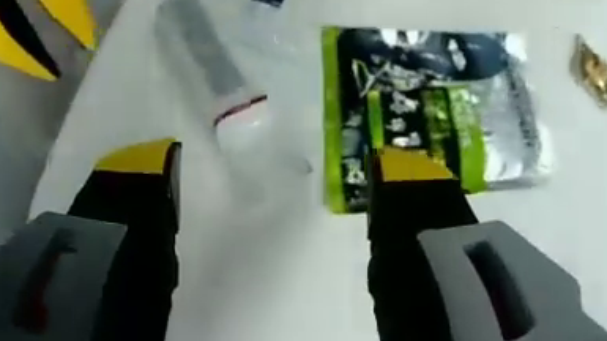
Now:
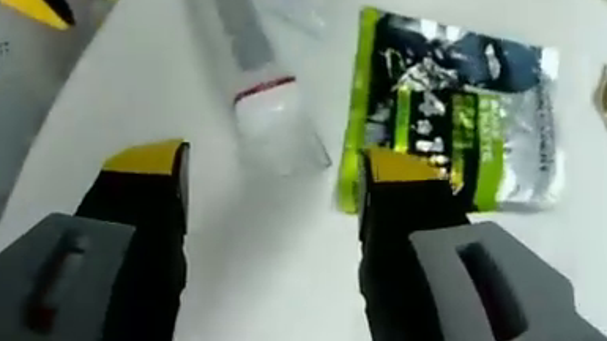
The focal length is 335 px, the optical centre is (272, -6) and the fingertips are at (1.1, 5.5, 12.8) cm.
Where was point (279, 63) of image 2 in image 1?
[251, 87]
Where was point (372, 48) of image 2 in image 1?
[338, 62]
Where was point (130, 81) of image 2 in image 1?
[117, 120]
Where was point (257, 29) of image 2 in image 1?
[227, 58]
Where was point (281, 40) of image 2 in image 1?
[249, 67]
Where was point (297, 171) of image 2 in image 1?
[280, 179]
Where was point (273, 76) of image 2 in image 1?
[247, 97]
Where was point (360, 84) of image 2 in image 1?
[330, 97]
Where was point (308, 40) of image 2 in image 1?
[274, 63]
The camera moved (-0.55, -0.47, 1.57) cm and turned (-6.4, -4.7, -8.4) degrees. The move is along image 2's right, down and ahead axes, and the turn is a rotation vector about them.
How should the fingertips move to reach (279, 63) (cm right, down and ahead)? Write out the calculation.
Match in image 1: (251, 87)
Lens distortion: small
Without the rotation = (251, 87) rotated by (6.4, 4.7, 8.4) degrees = (268, 46)
Disparity in y = 46 - 63 = -17 px
Pixels from centre = 46 - (-6) = 52 px
Depth = (focal length × move down - pixels from centre × move ahead) / disparity = (335 × (-0.47) - 52 × 1.57) / (-17) = (-157.45 - 81.64) / (-17) = -239.09 / (-17) = 14.1 cm
Right of the camera = (x - centre x) × depth / focal length = (279 - 272) × 14.1 / 335 = 0.3 cm
Down from the camera = (y - centre y) × depth / focal length = (63 - (-6)) × 14.1 / 335 = 2.9 cm
Offset = (right, down, depth) - fingertips = (0.3, 2.9, 14.1) - (1.1, 5.5, 12.8) = (-0.8, -2.6, 1.3) cm
Would the fingertips close on that exact spot? no
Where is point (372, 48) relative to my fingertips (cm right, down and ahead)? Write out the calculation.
Match in image 1: (338, 62)
Lens distortion: too large to triangulate
Estimated depth ≈ 17.7 cm
Right of the camera ≈ 5.5 cm
Down from the camera ≈ 3.0 cm
Offset = (right, down, depth) - fingertips = (5.5, 3.0, 17.7) - (1.1, 5.5, 12.8) = (4.4, -2.5, 4.9) cm
Would the fingertips close on that exact spot? no
